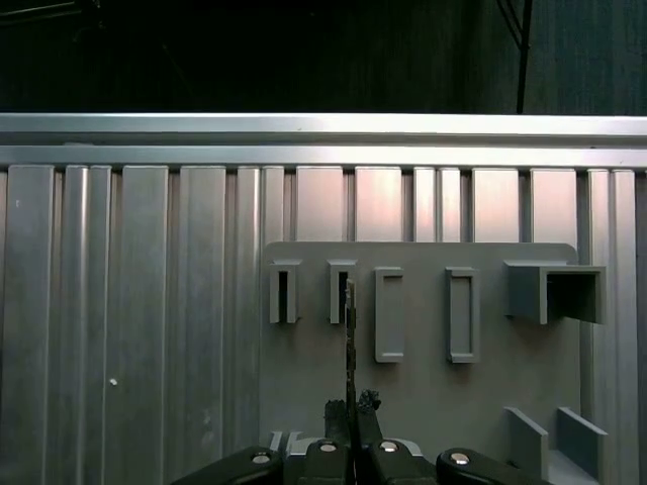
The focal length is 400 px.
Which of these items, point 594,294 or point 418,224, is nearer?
point 594,294

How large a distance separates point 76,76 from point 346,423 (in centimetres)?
131.3

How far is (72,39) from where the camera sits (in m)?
1.115

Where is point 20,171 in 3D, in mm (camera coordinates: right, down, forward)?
(-205, -52, 270)

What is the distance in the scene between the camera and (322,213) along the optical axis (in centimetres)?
26.8

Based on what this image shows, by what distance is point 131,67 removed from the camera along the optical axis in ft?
3.640

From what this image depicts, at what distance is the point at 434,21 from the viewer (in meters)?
1.107

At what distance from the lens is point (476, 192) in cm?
26.8

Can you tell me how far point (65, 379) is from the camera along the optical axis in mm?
266

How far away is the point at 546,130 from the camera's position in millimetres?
268

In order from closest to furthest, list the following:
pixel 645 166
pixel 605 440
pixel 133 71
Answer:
pixel 605 440, pixel 645 166, pixel 133 71

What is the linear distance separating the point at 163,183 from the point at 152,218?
0.025 m

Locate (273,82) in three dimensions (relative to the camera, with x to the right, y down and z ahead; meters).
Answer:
(-0.134, -0.457, 1.103)

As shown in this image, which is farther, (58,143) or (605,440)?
(58,143)

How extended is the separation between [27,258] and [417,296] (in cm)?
26.1

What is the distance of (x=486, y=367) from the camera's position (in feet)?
0.848

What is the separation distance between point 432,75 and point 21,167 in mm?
1058

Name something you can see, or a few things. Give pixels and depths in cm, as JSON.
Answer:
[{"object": "ribbed metal table", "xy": [131, 304], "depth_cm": 26.7}, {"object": "grey fixture plate", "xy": [424, 403], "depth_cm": 25.8}]
